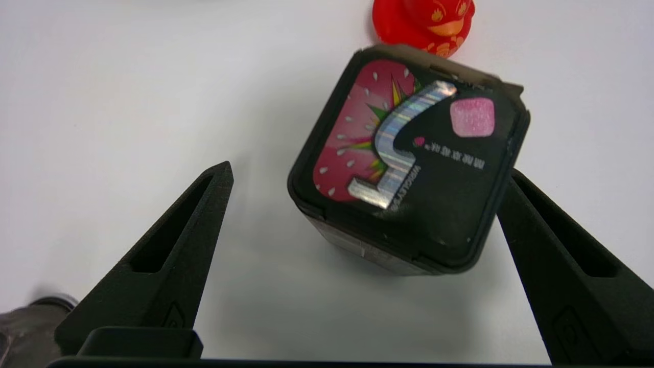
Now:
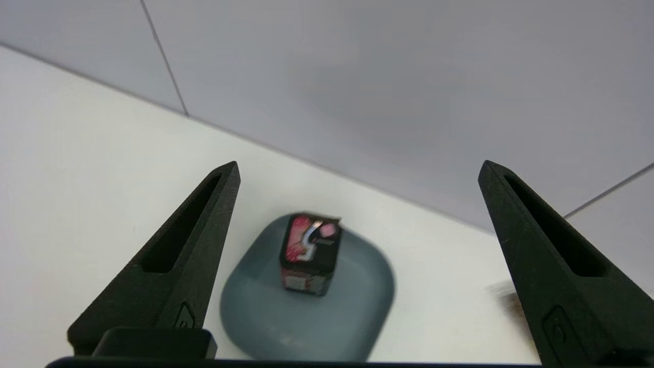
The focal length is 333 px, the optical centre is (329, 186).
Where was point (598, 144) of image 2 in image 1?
out of view
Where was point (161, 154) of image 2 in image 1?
out of view
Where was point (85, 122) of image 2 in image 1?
out of view
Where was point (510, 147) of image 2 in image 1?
out of view
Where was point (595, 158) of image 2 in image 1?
out of view
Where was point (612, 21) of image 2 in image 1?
out of view
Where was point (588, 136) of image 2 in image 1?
out of view
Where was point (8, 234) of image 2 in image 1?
out of view
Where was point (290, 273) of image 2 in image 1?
moved
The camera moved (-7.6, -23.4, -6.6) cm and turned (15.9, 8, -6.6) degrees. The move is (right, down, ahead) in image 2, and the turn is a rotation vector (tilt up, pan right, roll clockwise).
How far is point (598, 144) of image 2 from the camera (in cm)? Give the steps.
In image 1: out of view, so can't triangulate
Depth by eye ≈ 22.9 cm
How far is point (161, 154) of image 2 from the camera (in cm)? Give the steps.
In image 1: out of view, so can't triangulate
Depth by eye ≈ 38.3 cm
